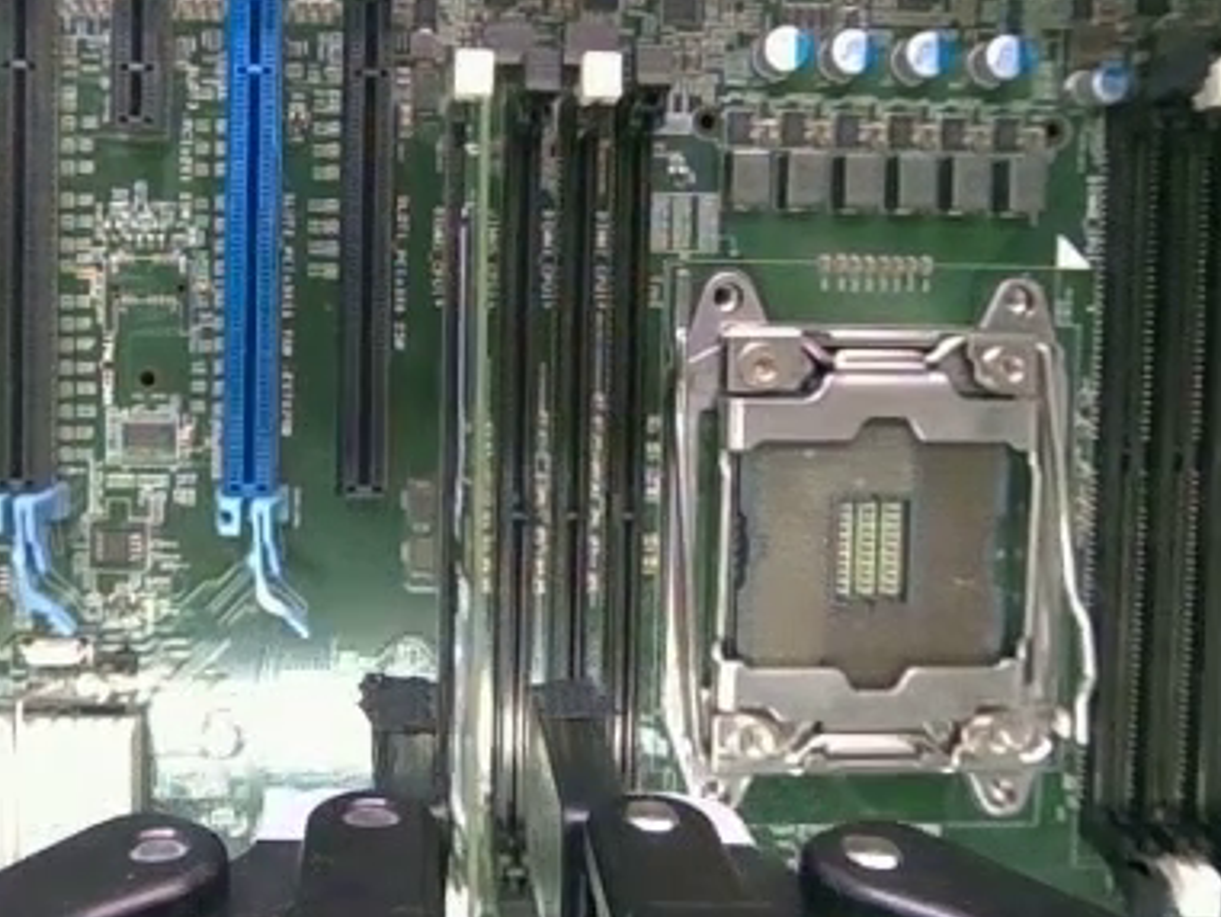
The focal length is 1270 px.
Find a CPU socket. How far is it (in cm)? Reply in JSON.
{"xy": [873, 601], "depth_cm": 23.9}
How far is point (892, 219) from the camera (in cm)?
23.9
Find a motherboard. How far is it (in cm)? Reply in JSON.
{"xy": [366, 261], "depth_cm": 23.3}
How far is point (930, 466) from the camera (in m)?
0.24
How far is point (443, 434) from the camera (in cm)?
23.7
